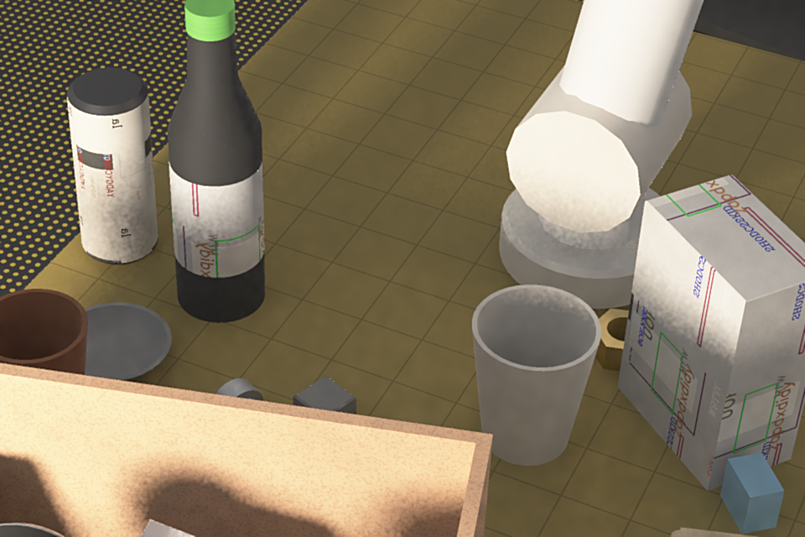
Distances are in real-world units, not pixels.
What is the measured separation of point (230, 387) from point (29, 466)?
0.609 feet

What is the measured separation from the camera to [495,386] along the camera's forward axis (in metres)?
1.103

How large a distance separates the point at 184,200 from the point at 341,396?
164 millimetres

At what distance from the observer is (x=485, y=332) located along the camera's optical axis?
113.1cm

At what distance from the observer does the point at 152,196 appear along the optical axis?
126.1cm

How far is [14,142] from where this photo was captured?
99.66 inches

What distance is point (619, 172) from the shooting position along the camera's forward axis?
118.3 cm

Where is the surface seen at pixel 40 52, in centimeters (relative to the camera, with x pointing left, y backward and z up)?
(53.2, -270.3, 31.7)

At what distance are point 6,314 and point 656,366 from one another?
0.403 m

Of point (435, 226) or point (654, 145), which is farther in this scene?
point (435, 226)

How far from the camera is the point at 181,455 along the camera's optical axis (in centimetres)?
96.2

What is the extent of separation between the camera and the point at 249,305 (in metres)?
1.239

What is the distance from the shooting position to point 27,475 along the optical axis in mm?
993

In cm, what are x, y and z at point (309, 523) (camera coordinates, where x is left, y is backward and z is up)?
(4.9, -97.9, -13.6)

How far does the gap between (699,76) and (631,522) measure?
49.5 cm

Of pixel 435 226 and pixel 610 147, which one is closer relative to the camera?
pixel 610 147

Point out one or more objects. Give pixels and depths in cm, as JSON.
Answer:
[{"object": "bottle", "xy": [216, 175], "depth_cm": 115.8}, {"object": "can", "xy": [113, 164], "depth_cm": 122.0}]
